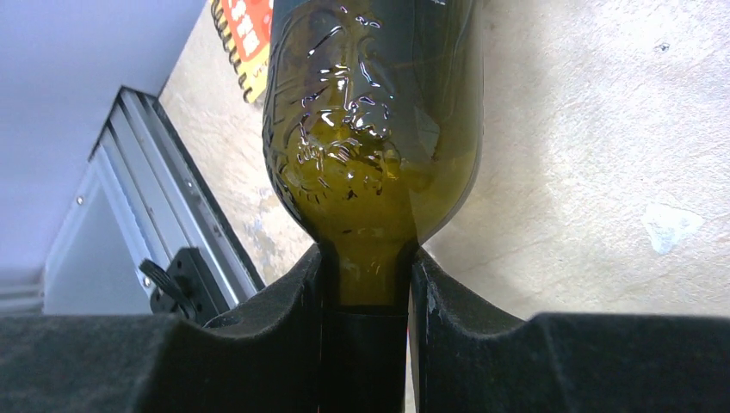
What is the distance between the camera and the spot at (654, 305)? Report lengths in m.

0.135 m

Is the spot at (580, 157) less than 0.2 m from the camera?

Yes

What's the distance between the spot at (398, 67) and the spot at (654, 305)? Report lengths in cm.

12.6 cm

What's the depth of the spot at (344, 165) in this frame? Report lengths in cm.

11.1 cm

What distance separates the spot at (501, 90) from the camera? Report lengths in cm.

17.0 cm

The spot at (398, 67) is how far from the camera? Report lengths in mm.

112 mm

